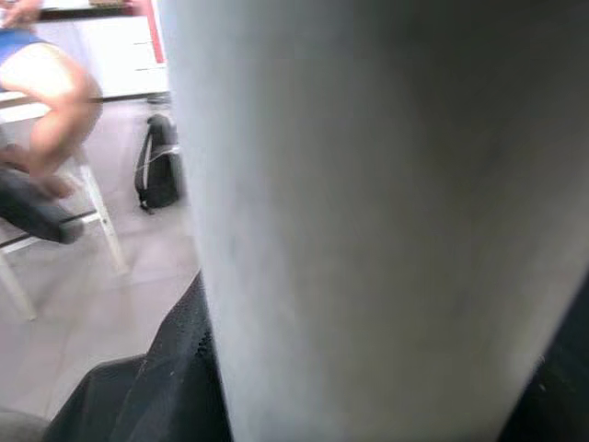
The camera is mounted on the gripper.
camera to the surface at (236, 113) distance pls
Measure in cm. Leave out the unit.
4.9
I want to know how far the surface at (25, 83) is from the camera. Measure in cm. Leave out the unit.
83.7
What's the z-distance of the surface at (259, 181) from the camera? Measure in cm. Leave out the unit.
5.1
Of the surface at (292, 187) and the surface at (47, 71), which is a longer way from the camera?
surface at (47, 71)
